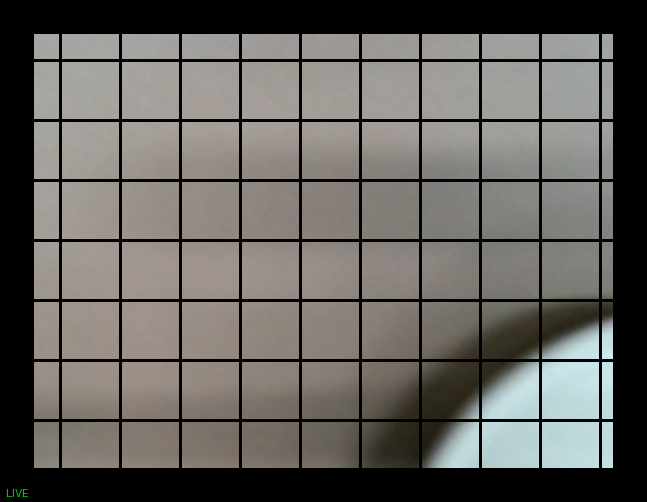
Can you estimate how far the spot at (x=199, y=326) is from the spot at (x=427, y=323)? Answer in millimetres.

approximately 87 mm

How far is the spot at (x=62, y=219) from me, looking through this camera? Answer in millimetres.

approximately 214 mm

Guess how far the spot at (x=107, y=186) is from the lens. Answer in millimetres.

approximately 215 mm

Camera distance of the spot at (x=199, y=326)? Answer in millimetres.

approximately 233 mm

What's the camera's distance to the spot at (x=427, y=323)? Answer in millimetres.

approximately 249 mm

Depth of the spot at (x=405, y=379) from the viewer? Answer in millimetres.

approximately 253 mm

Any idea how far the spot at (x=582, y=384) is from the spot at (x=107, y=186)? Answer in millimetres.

approximately 198 mm

